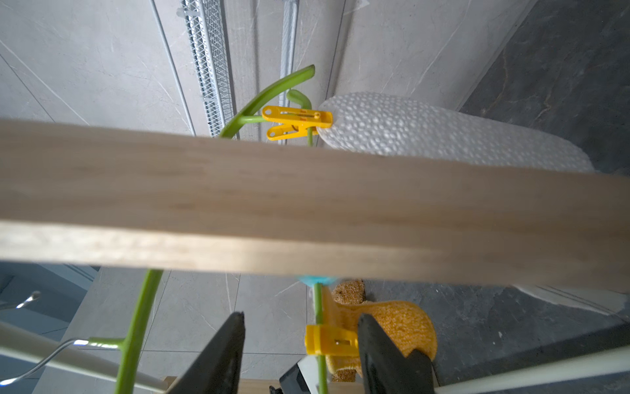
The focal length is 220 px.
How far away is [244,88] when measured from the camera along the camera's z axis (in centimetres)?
37.8

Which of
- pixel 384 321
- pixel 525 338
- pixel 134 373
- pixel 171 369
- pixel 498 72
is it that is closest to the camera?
pixel 134 373

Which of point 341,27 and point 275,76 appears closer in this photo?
point 341,27

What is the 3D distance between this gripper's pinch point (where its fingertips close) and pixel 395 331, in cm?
16.7

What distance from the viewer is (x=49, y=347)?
15.6cm

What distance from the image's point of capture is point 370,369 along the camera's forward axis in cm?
8.1

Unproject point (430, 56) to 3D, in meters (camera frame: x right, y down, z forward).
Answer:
(0.194, -0.201, 0.336)

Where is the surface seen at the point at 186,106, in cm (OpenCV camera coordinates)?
(-20.9, -15.2, 39.6)

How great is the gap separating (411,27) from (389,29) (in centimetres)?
3.0

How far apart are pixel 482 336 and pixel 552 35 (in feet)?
1.152

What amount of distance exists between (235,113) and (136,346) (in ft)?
1.183

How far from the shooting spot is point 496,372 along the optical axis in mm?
281

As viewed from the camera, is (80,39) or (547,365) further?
(80,39)

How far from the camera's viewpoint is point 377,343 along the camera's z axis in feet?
0.242

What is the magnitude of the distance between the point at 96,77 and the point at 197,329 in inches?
26.71

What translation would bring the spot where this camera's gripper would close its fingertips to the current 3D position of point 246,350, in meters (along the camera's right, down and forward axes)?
(-0.179, 0.399, 0.600)

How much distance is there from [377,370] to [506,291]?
0.310 meters

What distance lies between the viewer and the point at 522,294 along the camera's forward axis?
10.10 inches

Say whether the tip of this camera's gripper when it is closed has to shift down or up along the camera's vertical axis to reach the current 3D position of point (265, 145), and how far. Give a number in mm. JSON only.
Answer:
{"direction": "up", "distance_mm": 62}

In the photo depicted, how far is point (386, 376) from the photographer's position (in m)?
0.066

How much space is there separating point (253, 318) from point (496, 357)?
654 mm

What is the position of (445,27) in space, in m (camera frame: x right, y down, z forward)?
(0.200, -0.222, 0.309)

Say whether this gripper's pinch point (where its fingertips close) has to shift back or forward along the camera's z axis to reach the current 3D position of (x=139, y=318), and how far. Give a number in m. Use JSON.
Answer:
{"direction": "forward", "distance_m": 0.030}

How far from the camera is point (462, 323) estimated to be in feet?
1.097

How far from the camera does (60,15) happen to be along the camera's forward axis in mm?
298

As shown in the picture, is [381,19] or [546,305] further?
[381,19]

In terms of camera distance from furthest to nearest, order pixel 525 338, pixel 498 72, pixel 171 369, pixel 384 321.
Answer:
1. pixel 171 369
2. pixel 498 72
3. pixel 525 338
4. pixel 384 321
